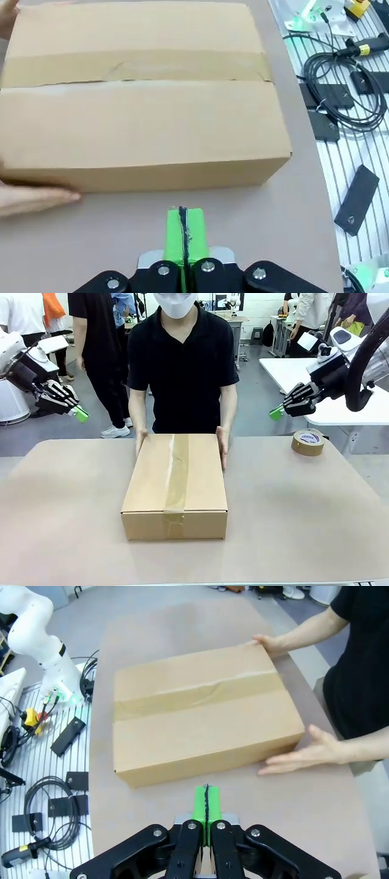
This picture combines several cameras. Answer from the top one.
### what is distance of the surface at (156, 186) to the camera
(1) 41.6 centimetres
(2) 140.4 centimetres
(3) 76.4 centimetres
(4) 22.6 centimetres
(1) 41.6 centimetres

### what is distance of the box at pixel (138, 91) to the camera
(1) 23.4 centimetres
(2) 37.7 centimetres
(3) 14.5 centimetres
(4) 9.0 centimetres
(2) 37.7 centimetres

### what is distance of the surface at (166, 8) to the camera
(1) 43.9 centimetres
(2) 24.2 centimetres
(1) 43.9 centimetres

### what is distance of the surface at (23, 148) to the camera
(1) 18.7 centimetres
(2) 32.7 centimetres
(2) 32.7 centimetres

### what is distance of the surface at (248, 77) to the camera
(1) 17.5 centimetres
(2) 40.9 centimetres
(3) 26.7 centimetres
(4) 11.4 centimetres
(2) 40.9 centimetres

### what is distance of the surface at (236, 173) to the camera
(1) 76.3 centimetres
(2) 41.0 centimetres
(2) 41.0 centimetres

